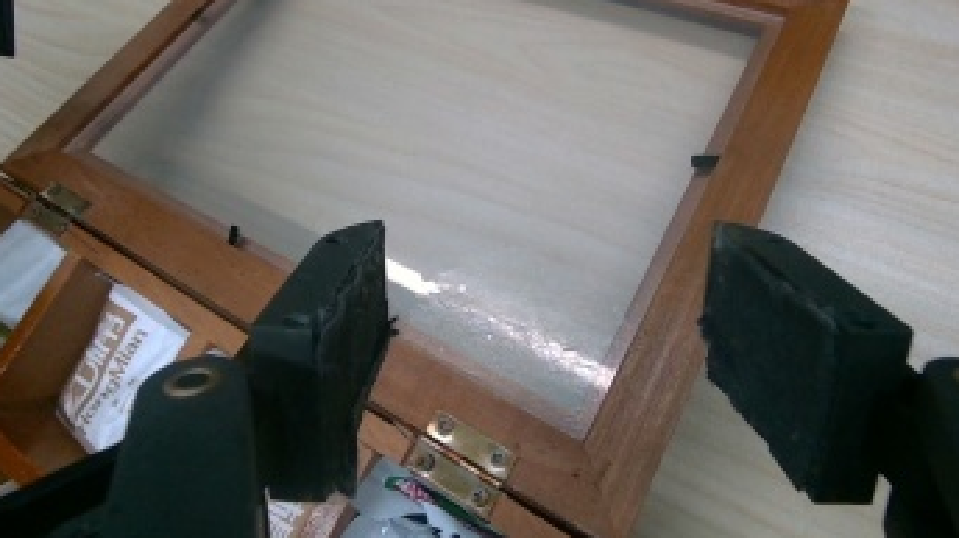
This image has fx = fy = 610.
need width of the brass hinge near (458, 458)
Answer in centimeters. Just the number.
2.2
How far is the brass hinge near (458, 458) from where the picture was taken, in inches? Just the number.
5.9
